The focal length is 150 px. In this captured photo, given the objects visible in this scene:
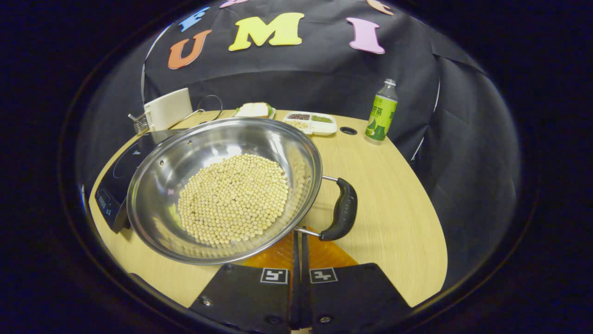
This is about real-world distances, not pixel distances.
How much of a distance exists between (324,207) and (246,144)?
0.589ft

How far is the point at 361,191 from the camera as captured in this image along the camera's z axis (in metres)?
0.24

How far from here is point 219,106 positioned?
640 mm

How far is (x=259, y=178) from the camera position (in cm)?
21.6

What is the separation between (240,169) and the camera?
228 millimetres

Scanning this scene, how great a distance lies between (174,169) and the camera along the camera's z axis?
0.640 ft

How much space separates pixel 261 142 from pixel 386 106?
0.31 m

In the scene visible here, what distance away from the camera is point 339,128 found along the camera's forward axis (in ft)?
1.46

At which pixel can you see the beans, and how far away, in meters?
[233, 199], 0.187 meters

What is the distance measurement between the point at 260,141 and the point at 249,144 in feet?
0.08

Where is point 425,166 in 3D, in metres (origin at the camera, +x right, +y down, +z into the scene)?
(0.715, -0.023, 0.605)

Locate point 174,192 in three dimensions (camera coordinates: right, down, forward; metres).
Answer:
(-0.200, 0.040, 0.178)

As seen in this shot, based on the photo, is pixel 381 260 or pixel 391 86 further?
pixel 391 86

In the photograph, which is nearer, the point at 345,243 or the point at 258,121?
the point at 345,243

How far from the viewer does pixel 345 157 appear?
0.32 meters

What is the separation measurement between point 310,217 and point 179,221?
0.19 metres

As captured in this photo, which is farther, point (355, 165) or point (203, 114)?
point (203, 114)

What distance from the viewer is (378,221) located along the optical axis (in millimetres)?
188
